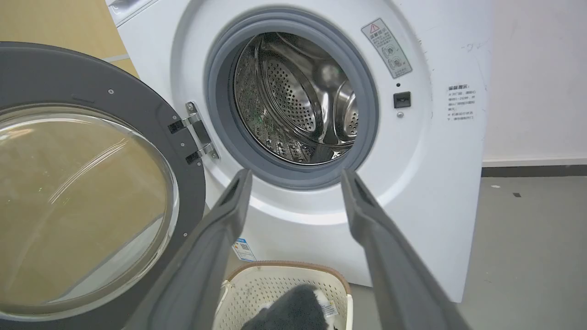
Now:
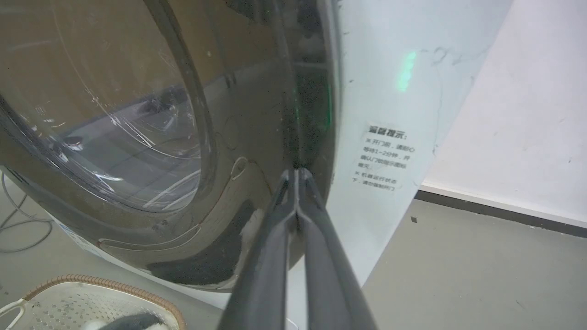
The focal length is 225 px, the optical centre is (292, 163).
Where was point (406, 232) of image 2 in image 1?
[510, 208]
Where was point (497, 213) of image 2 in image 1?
out of view
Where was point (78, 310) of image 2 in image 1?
[254, 295]
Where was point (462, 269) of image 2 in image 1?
[584, 228]
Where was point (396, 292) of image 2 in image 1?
[517, 259]
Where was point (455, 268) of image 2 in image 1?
[575, 229]
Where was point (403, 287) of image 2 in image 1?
[523, 254]
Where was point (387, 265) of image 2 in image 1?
[500, 239]
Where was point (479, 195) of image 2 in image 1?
[579, 155]
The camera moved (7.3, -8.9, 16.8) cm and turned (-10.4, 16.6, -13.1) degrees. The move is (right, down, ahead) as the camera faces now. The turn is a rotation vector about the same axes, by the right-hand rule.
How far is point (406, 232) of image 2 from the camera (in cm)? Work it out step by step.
Match in image 1: (510, 208)
Lens distortion: too large to triangulate
Estimated depth ≈ 70.3 cm
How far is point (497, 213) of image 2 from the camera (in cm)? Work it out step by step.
Match in image 1: out of view, so can't triangulate
Estimated depth ≈ 73.9 cm
